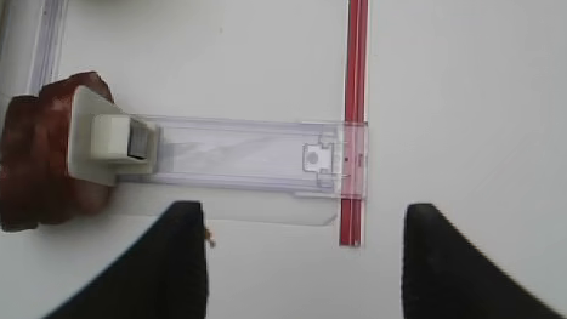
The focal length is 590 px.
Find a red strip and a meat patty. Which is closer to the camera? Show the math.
Red strip: at (355, 61), depth: about 31.1 cm
Meat patty: at (37, 193), depth: about 24.7 cm
Comparison: 24.7 < 31.1
Closer: meat patty
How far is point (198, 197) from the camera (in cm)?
29.6
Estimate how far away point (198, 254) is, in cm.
10.6
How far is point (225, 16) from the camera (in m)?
0.319
